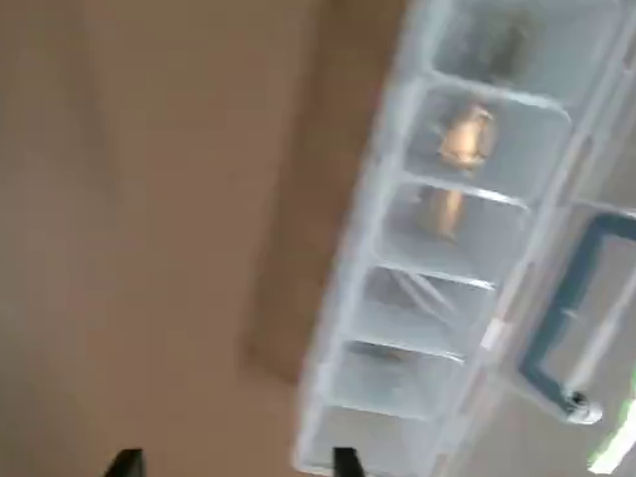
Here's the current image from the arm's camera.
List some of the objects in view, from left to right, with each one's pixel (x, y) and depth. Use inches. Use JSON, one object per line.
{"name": "copper metal piece", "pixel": [441, 209], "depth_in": 15.1}
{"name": "copper metal piece", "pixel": [470, 139], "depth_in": 14.2}

